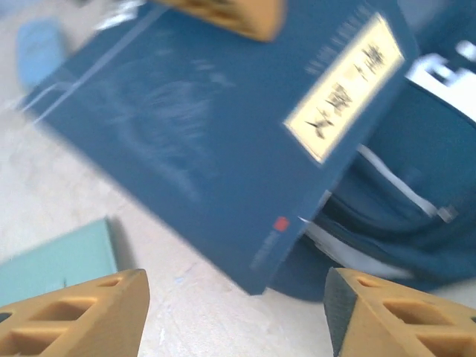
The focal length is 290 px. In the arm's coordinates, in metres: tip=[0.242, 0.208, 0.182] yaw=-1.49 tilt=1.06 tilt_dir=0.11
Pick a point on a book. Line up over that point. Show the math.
Book: pixel (193, 126)
Spot straight below the gripper: (247, 335)
Offset right in the picture ≈ -0.020 m
Offset up in the picture ≈ 0.067 m
Picture right, in the arm's axes = (cos(yaw), sin(yaw)) = (cos(-1.49), sin(-1.49)) = (0.081, -0.997)
Picture up, in the arm's axes = (-sin(yaw), cos(yaw)) = (0.997, 0.081)
Move = offset right × picture right + offset up × picture up = -0.020 × (0.081, -0.997) + 0.067 × (0.997, 0.081) = (0.065, 0.025) m
Goal = tip + move = (0.242, 0.208) + (0.065, 0.025) = (0.307, 0.233) m
Distance to move = √(0.065² + 0.025²) = 0.070 m
Already lined up (within 0.02 m)? 0.070 ≥ 0.02, so no
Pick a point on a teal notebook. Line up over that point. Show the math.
Teal notebook: pixel (59, 260)
Spot straight below the gripper: (247, 335)
Offset right in the picture ≈ -0.164 m
Offset up in the picture ≈ 0.054 m
Picture right, in the arm's axes = (cos(yaw), sin(yaw)) = (cos(-1.49), sin(-1.49)) = (0.081, -0.997)
Picture up, in the arm's axes = (-sin(yaw), cos(yaw)) = (0.997, 0.081)
Move = offset right × picture right + offset up × picture up = -0.164 × (0.081, -0.997) + 0.054 × (0.997, 0.081) = (0.041, 0.168) m
Goal = tip + move = (0.242, 0.208) + (0.041, 0.168) = (0.283, 0.376) m
Distance to move = √(0.041² + 0.168²) = 0.173 m
Already lined up (within 0.02 m)? 0.173 ≥ 0.02, so no
